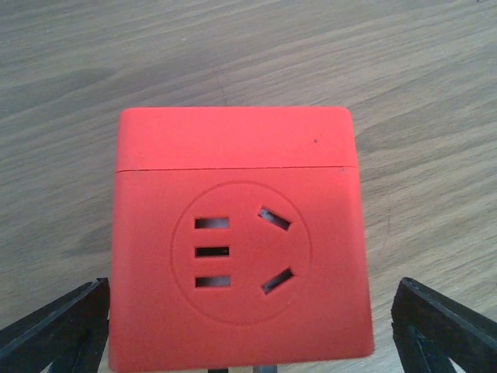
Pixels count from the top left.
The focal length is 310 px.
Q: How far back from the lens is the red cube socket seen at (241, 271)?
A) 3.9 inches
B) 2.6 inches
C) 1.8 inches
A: B
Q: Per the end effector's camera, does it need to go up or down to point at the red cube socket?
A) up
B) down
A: A
